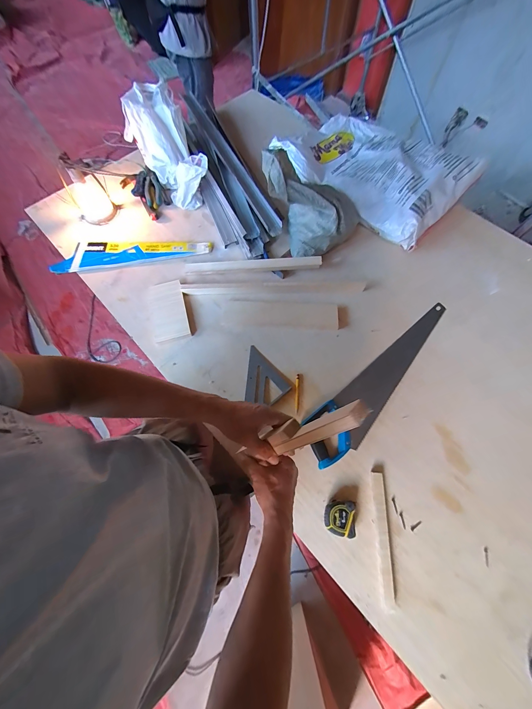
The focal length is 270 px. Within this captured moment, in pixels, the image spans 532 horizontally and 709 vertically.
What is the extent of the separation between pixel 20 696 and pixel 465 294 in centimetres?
109.8

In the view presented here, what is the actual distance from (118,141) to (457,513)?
9.718 feet

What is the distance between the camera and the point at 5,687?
0.149 metres

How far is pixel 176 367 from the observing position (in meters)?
0.785

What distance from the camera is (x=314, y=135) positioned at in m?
1.097

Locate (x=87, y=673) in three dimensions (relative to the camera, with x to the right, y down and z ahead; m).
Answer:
(-0.121, 0.217, 0.181)

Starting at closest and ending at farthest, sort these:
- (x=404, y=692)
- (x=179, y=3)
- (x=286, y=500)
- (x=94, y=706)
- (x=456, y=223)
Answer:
1. (x=94, y=706)
2. (x=286, y=500)
3. (x=456, y=223)
4. (x=404, y=692)
5. (x=179, y=3)

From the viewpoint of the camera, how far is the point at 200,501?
42.0 centimetres

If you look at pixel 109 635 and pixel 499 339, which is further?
pixel 499 339

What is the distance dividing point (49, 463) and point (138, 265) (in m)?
0.817

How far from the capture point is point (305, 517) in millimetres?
643

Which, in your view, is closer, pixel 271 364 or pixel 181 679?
pixel 271 364

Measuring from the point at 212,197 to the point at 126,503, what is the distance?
1.061m

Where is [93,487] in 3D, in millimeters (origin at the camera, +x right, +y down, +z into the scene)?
(-181, 139, 278)

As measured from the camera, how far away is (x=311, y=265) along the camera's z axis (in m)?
0.865

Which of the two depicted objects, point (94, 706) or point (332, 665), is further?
point (332, 665)

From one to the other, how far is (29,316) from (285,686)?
2.200 meters

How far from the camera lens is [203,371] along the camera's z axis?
0.779 m

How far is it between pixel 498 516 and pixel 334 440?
0.397 meters

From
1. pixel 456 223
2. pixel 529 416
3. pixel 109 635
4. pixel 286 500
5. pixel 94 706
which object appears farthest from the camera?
pixel 456 223

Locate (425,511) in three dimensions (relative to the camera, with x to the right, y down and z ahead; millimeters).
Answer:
(379, 372, 632)

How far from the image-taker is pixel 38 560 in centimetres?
19.5

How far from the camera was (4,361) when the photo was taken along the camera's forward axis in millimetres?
306
